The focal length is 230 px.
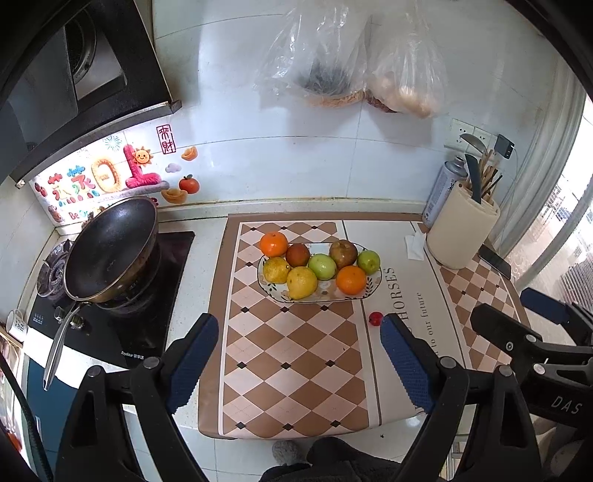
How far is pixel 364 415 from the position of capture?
31.6 cm

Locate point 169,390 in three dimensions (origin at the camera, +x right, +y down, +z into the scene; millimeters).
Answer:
(-47, 50, 61)

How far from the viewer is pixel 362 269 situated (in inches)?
18.60

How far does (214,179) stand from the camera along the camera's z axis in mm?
555

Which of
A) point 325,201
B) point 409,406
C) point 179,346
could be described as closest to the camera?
point 179,346

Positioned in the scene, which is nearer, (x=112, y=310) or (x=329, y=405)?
(x=329, y=405)

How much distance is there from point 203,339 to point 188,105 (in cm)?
51.3

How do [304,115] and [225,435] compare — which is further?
[304,115]

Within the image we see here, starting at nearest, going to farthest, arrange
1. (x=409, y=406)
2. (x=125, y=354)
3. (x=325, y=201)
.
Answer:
(x=409, y=406) → (x=125, y=354) → (x=325, y=201)

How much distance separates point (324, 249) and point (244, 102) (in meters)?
0.387

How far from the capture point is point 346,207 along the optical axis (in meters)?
0.647

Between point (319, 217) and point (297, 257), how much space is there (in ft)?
0.660

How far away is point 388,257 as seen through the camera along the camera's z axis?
551 millimetres

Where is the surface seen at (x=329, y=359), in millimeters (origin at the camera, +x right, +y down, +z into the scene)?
(59, 202, 391)

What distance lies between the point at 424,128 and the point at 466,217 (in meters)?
0.246

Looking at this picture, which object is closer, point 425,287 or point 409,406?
point 409,406

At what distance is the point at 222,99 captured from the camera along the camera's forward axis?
0.392 meters

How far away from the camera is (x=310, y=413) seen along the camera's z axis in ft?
1.060

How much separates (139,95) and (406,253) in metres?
0.722

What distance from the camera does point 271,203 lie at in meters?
0.619

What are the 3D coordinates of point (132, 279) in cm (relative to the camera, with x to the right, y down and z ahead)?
(-32.7, 5.5, 36.1)

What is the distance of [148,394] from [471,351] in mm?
585

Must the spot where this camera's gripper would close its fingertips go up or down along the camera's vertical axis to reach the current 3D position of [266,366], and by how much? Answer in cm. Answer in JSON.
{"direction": "down", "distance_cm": 17.7}

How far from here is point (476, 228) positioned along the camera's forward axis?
0.418m

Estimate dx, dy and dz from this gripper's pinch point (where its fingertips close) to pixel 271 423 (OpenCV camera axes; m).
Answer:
(-0.047, 0.262, 0.177)

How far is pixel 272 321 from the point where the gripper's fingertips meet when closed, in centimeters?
33.1

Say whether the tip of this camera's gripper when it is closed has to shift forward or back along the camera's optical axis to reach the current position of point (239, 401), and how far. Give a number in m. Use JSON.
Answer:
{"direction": "forward", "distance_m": 0.202}
